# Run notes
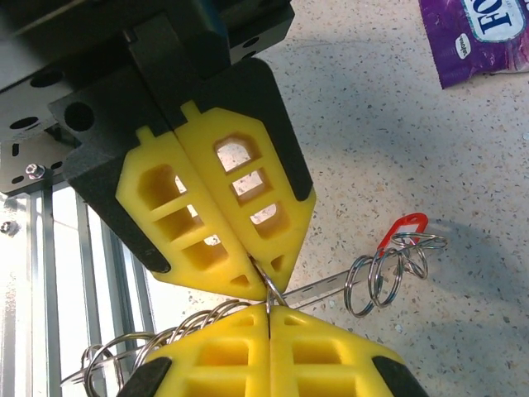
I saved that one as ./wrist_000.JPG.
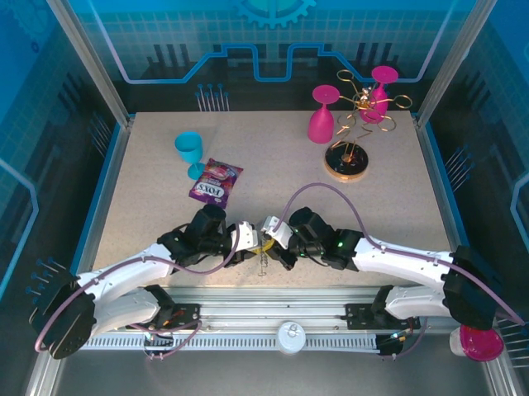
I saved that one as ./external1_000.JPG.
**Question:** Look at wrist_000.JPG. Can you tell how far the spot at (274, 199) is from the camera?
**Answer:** ~8.7cm

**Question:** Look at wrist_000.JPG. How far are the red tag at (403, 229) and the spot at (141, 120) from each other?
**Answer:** ~19.4cm

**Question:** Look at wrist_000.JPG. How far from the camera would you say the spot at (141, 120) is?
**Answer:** ~7.1cm

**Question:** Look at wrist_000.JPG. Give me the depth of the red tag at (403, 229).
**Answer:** ~21.8cm

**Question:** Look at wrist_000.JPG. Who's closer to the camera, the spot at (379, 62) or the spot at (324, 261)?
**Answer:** The spot at (324, 261)

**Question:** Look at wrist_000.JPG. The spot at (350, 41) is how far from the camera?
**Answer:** ~30.3cm

